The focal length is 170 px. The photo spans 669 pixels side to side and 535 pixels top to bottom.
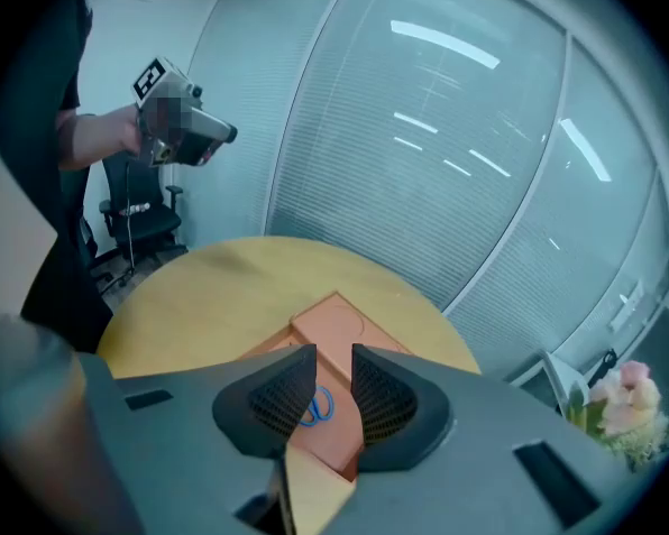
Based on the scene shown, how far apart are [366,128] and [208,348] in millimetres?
856

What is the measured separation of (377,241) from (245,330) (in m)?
0.64

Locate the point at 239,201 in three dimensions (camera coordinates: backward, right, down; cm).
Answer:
(-91.4, -58.0, -40.3)

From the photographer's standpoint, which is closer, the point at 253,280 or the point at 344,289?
the point at 253,280

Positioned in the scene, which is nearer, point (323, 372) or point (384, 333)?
point (323, 372)

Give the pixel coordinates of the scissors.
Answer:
[315,407]

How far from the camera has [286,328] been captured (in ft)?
0.99

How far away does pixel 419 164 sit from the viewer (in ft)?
1.84

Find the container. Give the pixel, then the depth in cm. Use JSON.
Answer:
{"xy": [335, 316], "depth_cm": 34.4}

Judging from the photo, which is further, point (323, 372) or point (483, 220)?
point (483, 220)

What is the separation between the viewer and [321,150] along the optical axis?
656 mm

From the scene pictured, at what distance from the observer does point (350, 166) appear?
65.4 cm

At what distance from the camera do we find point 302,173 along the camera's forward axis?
732mm

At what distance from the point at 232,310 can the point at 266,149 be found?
0.79 metres

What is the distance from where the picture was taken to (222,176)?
0.87m

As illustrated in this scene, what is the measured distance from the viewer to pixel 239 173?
0.82 metres

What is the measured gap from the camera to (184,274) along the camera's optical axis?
356mm

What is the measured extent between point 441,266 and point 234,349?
2.712 ft

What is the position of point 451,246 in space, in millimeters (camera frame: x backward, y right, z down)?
(-655, 515, -91)
